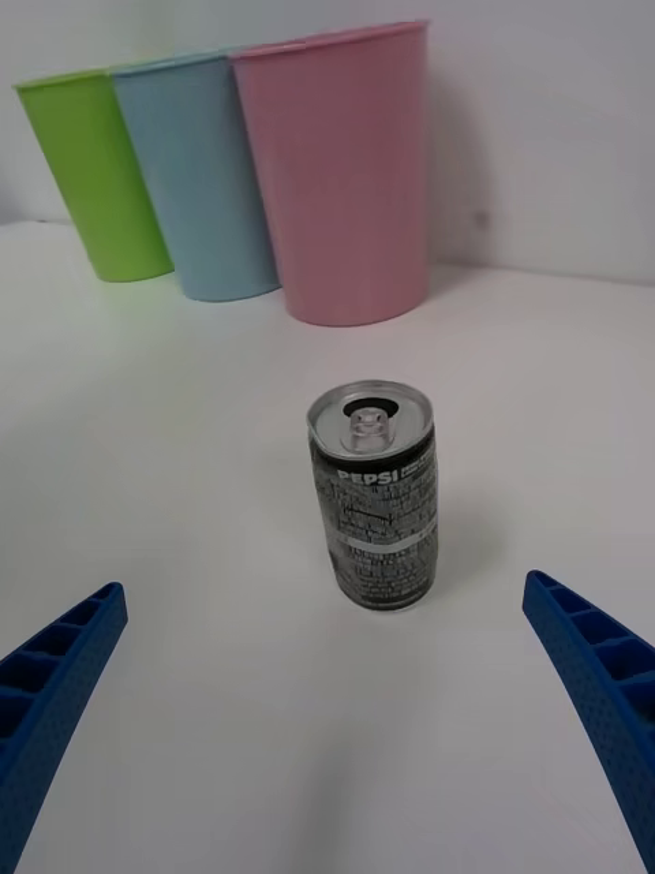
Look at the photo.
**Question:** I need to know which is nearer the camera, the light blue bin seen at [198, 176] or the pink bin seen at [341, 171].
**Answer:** the pink bin

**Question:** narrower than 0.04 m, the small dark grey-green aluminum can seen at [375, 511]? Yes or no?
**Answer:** no

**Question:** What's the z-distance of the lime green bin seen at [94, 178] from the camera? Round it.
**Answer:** around 0.61 m

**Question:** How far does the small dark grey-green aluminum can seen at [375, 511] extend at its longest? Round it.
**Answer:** around 0.11 m

